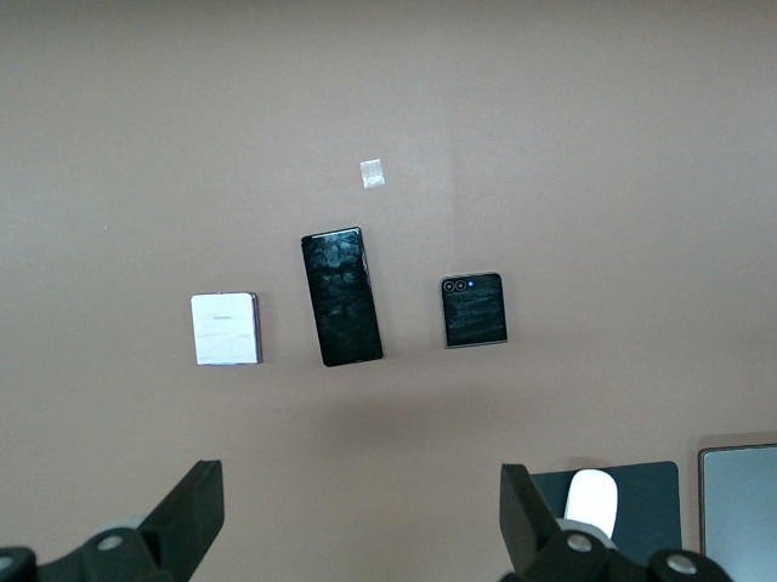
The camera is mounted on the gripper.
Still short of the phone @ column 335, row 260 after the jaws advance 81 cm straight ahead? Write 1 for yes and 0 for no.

0

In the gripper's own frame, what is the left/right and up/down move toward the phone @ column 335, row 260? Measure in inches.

2.2 to the left and 2.8 up

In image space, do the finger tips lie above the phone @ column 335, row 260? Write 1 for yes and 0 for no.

0

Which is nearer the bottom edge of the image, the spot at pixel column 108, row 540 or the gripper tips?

the spot at pixel column 108, row 540

